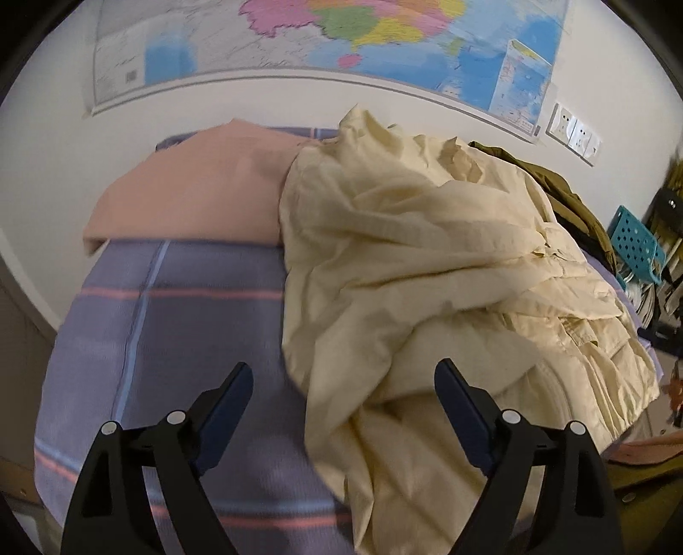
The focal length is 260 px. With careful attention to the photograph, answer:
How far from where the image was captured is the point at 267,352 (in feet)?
0.549

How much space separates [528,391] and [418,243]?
15.1 cm

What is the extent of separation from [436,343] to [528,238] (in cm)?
19.5

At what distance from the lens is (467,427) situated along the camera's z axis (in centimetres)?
7.4

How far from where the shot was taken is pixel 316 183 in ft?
0.662

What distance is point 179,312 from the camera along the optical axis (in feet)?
0.576

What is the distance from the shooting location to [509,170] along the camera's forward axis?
350 millimetres

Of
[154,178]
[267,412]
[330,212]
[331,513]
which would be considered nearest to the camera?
[331,513]

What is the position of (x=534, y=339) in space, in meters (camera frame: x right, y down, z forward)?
(0.176, 0.048, 0.188)

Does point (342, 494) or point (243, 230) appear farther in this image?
point (243, 230)

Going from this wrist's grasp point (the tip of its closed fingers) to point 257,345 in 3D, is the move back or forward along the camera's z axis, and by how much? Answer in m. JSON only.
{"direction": "forward", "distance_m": 0.039}

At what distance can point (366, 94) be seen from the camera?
14.18 inches

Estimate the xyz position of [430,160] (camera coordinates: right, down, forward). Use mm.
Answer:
(146, -207, 375)

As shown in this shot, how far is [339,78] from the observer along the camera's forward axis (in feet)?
1.101

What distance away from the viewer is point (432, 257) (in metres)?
0.194

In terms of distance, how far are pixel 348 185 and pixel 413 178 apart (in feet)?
0.246

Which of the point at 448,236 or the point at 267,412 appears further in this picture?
the point at 448,236

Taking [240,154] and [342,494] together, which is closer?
[342,494]

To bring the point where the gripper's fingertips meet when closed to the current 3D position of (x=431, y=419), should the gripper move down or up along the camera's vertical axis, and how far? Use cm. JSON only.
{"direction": "down", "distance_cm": 3.5}

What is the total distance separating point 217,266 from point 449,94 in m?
0.470

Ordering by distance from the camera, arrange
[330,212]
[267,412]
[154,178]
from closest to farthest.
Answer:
[267,412] < [330,212] < [154,178]

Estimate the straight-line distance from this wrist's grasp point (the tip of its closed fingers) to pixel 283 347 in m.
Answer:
0.053

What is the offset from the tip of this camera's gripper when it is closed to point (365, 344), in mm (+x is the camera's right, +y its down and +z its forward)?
(14, -2, 16)

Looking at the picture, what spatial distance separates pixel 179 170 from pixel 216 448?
341 millimetres

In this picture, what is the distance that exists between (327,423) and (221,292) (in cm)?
13.1

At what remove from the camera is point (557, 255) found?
274 millimetres

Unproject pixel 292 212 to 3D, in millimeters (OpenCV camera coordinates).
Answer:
(-41, -64, 217)
